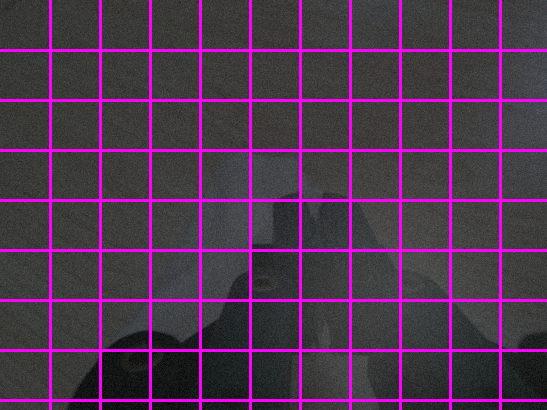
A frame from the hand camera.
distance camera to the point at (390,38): 201 millimetres
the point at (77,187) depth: 180 millimetres
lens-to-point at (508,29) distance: 191 millimetres
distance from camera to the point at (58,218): 172 millimetres
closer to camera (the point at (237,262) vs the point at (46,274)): the point at (237,262)
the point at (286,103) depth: 187 millimetres
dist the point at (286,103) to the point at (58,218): 120 millimetres
